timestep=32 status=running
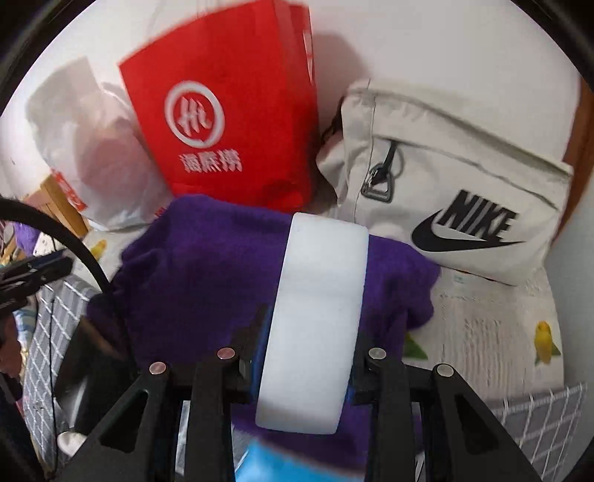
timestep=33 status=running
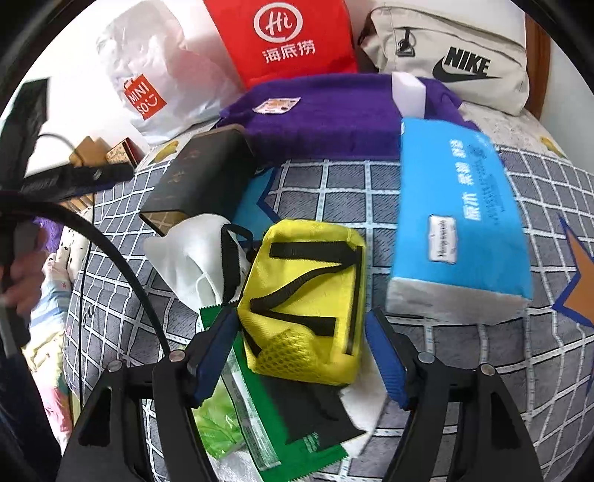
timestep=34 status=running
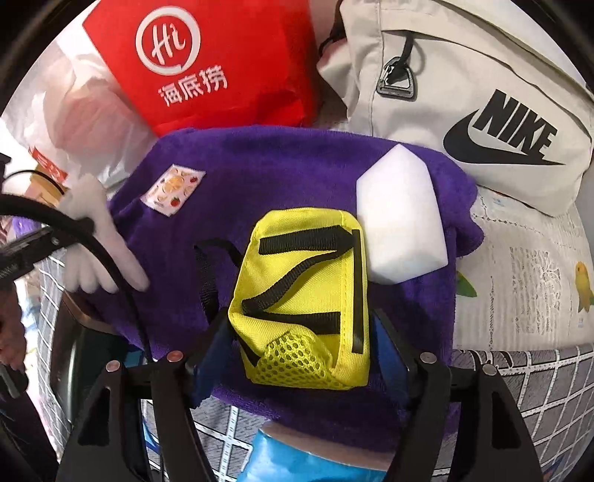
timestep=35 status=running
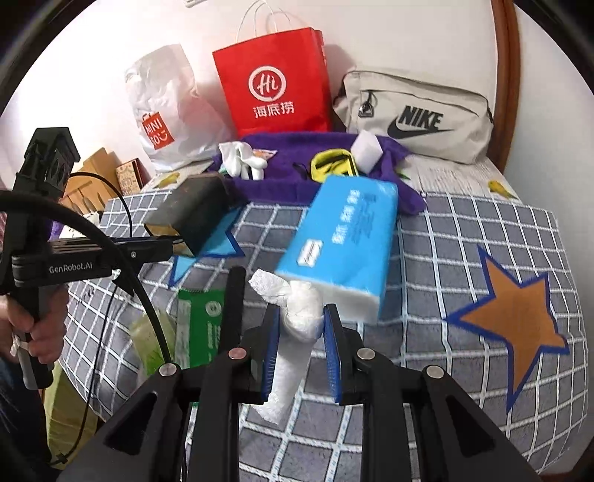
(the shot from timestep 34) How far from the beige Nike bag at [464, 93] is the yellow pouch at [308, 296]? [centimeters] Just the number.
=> 18.5
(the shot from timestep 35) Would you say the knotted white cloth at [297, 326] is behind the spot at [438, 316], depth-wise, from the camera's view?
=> no
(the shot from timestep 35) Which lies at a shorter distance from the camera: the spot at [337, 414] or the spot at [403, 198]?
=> spot at [337, 414]
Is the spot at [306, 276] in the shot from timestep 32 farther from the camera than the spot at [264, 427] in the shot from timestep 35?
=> no
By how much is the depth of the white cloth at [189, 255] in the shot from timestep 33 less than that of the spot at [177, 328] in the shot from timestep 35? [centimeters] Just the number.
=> 4.5
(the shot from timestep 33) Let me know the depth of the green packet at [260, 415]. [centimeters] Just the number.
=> 10.3
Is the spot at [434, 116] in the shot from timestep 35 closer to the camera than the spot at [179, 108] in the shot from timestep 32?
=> no
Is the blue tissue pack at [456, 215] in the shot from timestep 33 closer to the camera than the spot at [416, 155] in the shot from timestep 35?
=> yes
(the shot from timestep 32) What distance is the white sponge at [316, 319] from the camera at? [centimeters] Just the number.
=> 8.1
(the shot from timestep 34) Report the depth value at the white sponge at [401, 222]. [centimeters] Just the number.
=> 11.3
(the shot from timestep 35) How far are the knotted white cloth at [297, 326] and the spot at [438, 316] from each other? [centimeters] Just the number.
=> 15.2
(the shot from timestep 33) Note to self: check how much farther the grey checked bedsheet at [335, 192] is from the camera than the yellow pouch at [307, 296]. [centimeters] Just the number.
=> 7.8
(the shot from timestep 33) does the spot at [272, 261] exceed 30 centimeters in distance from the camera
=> no
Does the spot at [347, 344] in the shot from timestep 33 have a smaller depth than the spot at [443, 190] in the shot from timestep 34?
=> yes
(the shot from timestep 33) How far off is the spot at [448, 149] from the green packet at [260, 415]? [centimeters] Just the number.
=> 21.0
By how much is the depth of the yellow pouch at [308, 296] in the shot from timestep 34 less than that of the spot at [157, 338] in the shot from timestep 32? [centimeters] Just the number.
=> 8.2
